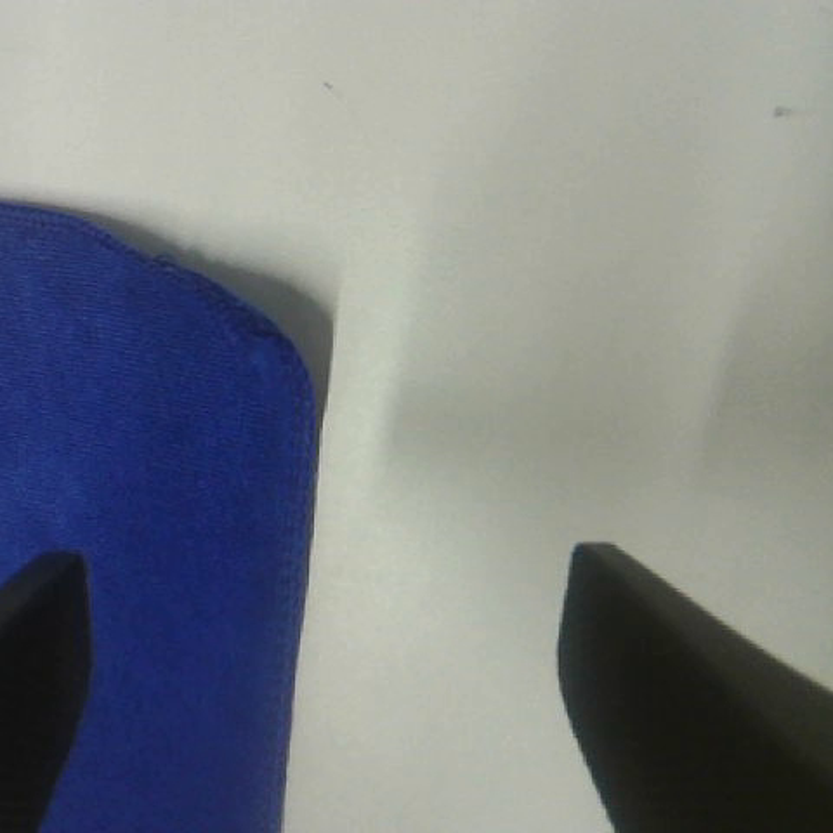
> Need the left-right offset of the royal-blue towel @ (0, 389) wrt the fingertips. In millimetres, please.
73mm left
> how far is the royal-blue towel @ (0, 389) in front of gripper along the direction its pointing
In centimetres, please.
9.1cm
